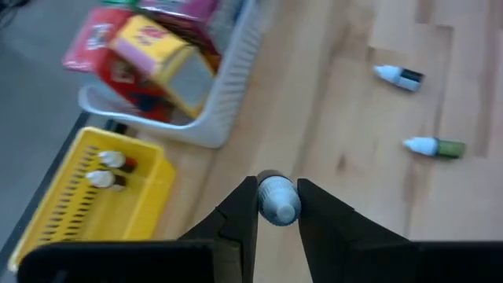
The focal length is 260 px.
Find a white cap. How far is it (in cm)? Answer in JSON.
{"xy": [102, 179], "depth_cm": 27.8}
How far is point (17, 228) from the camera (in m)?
1.311
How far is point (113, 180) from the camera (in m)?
0.288
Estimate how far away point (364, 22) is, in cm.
32.1
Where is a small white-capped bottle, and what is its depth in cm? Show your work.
Position in the image: (404, 78)
Endpoints: (374, 68), (420, 83)
Size in the image = √((420 − 374)² + (83 − 68)²) = 48 px
Physical size ≈ 4.9 cm
Depth = focal length × physical size ÷ size in the image = 260 × 4.9 ÷ 48 = 26.5 cm
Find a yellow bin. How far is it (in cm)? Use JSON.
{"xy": [84, 212], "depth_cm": 29.7}
